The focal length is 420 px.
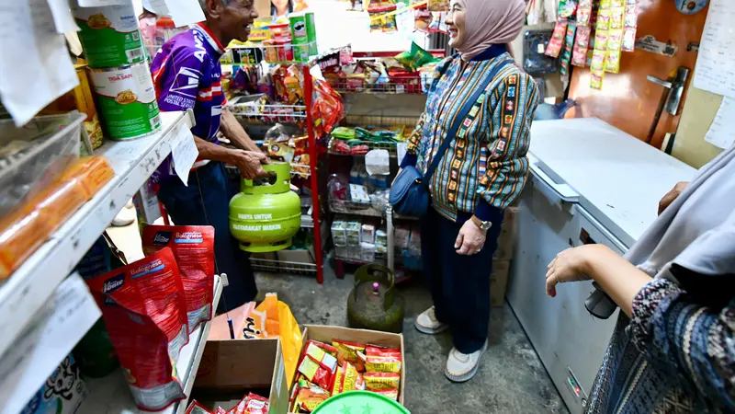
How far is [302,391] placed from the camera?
1.73 m

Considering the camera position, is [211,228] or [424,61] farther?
[424,61]

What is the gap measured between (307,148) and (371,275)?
835 mm

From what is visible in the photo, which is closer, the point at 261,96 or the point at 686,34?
the point at 686,34

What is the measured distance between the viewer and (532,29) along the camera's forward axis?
249 cm

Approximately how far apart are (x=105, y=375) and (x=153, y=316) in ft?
0.93

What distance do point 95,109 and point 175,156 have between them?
17 cm

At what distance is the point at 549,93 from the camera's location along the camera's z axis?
8.77 feet

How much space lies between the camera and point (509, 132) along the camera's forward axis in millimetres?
1494

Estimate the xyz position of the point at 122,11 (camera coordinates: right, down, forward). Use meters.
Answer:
(-0.43, -0.34, 0.73)

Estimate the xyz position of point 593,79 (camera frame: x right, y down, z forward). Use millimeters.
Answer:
(1191, -672, 2229)

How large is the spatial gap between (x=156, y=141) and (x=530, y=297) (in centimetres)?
197

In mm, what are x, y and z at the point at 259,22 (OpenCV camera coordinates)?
(-625, -1067, 2443)

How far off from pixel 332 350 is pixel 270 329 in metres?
0.29

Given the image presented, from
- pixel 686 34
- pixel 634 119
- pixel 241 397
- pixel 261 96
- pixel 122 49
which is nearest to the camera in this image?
pixel 122 49

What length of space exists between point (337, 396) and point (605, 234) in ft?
3.47

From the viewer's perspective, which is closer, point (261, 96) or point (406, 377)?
point (406, 377)

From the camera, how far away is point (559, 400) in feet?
6.54

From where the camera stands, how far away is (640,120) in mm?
2094

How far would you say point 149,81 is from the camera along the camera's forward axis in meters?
0.82

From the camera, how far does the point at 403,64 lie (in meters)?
2.36

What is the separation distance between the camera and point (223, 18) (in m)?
1.82

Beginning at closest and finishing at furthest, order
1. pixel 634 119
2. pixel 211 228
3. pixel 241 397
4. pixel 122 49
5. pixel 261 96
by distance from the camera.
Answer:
pixel 122 49
pixel 211 228
pixel 241 397
pixel 634 119
pixel 261 96
